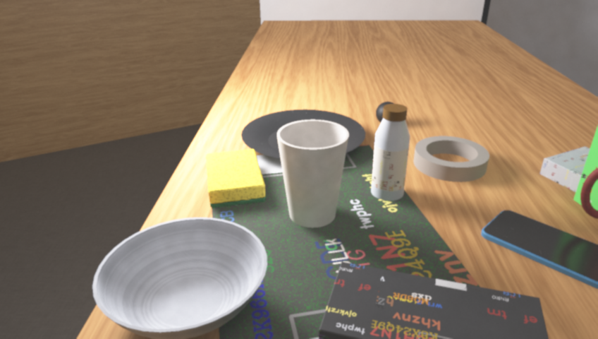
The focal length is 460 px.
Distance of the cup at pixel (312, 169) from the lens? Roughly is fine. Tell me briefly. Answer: I'd estimate 517 millimeters.
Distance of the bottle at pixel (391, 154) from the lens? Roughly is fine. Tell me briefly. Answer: I'd estimate 587 millimeters.
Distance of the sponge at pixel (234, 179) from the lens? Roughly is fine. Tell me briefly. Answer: I'd estimate 624 millimeters.
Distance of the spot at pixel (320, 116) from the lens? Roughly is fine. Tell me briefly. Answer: I'd estimate 853 millimeters.
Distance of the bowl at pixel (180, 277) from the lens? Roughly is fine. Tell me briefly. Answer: I'd estimate 484 millimeters.
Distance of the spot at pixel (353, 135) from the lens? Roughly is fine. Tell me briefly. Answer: I'd estimate 776 millimeters.
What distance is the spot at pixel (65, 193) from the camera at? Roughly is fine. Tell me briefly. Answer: Roughly 2341 millimeters from the viewpoint.
